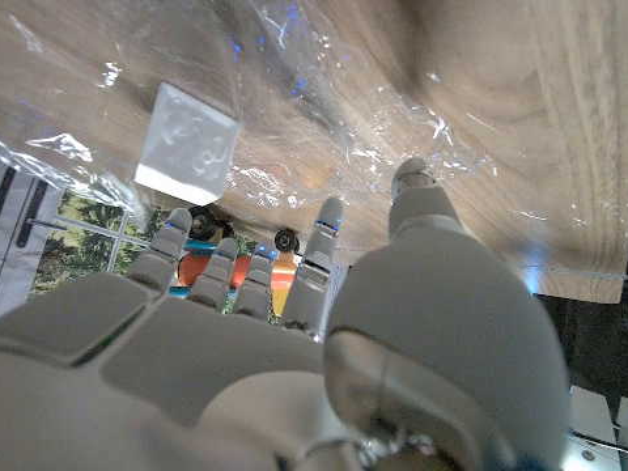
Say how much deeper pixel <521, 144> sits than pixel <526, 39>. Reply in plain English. That's about 5.6 cm.
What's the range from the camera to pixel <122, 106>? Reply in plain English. Roughly 22.1 cm from the viewpoint.
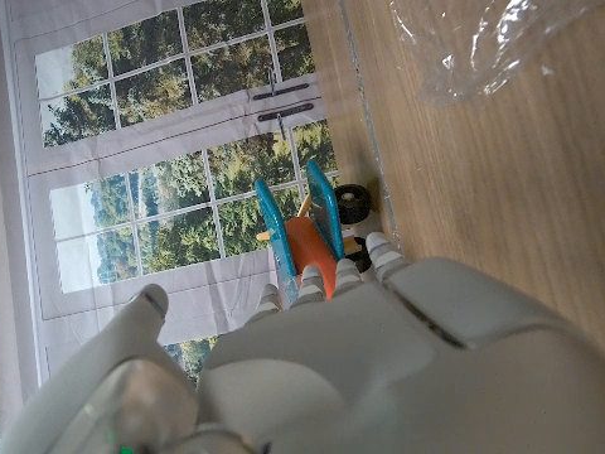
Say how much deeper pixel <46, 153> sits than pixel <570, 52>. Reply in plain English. That's about 48.3 cm.
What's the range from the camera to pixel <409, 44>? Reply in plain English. Roughly 24.0 cm from the viewpoint.
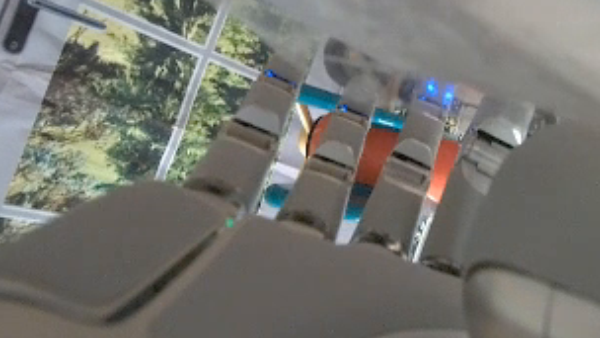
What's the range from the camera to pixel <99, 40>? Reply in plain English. Roughly 51.4 cm from the viewpoint.
